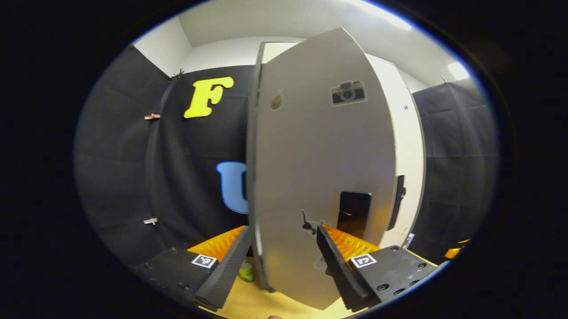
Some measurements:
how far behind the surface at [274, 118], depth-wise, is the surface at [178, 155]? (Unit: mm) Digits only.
342
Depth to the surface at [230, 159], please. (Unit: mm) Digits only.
660
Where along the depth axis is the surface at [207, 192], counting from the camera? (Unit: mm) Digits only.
628
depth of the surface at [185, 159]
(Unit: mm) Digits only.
618
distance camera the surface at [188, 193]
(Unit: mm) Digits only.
609
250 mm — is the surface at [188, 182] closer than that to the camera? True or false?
False.
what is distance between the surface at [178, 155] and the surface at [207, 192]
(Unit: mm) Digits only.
281
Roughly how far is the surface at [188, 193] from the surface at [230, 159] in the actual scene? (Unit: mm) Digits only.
318
